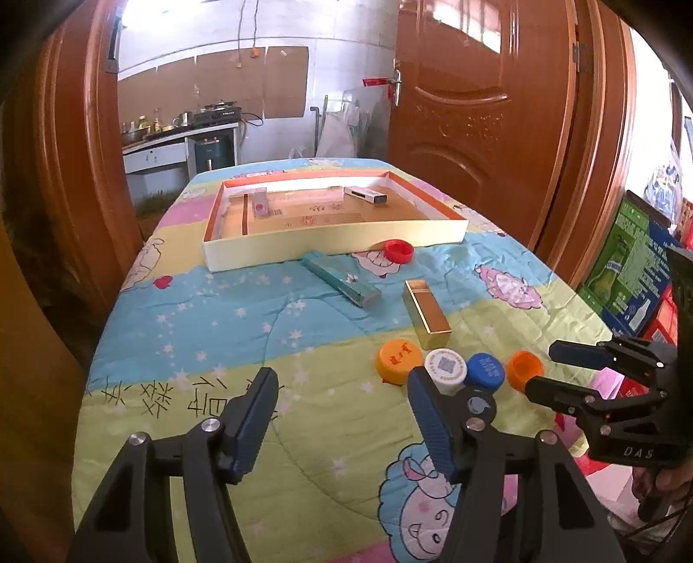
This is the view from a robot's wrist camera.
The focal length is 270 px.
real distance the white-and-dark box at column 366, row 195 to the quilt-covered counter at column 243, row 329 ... 27.9 cm
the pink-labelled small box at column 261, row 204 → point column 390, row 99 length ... 105.6 cm
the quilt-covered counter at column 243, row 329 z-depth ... 18.2 cm
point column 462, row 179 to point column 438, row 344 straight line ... 75.8 cm
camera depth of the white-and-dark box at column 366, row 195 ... 37.0 cm
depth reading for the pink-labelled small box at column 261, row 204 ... 31.7 cm
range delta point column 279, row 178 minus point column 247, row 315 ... 20.4 cm
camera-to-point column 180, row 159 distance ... 126.6 cm
